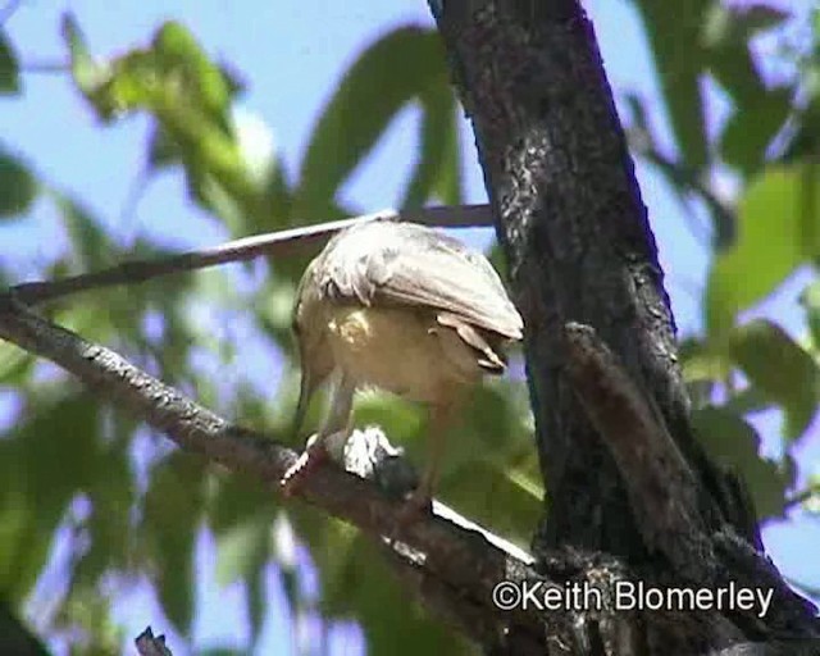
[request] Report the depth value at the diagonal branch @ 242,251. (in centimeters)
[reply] About 68.1 cm
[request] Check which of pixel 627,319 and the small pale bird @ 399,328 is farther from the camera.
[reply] The small pale bird @ 399,328
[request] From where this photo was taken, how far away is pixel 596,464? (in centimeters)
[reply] About 62.5 cm
